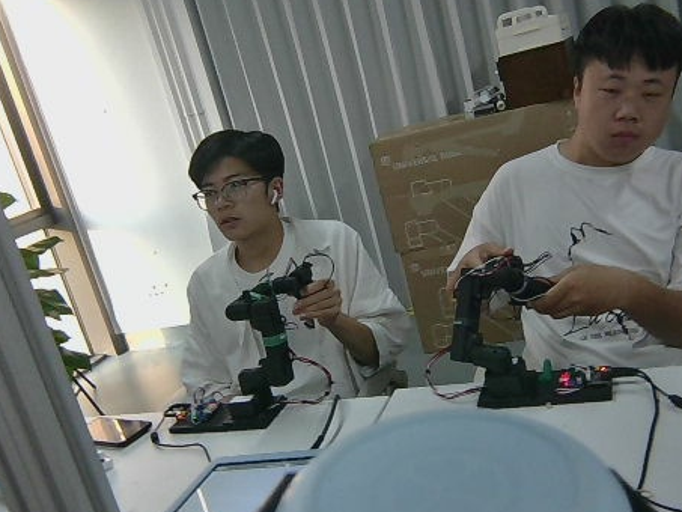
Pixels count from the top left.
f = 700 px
1. What is the depth value of pixel column 574, row 378? Reply in plain English.
Close to 1.02 m.
2. Please tell me the depth of pixel column 514, row 488 as seen from the camera. Reply in plain English.
Estimated at 0.12 m.
3. Judge whether pixel column 515, row 24 lies more than 1 m away from the camera.
Yep
4. Would you say pixel column 197, row 288 or pixel column 282, row 356 is farther from the camera? Reply in plain English.
Pixel column 197, row 288, I'd say.
